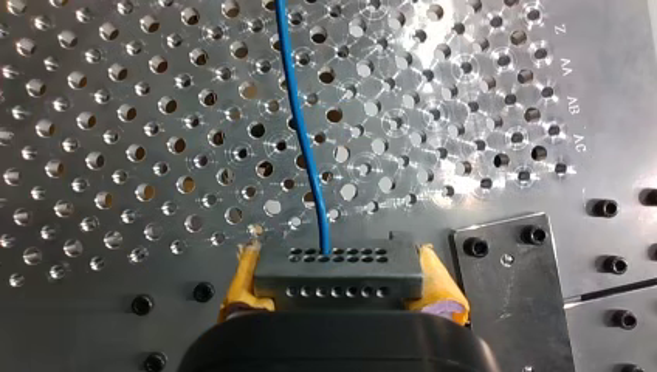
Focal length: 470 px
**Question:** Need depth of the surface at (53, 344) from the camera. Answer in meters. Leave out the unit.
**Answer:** 0.233

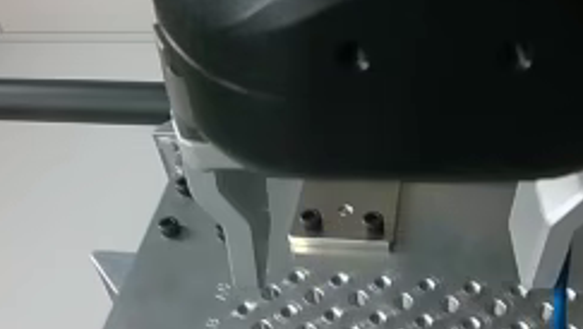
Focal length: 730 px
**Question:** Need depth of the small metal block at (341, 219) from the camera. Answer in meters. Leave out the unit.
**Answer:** 0.352

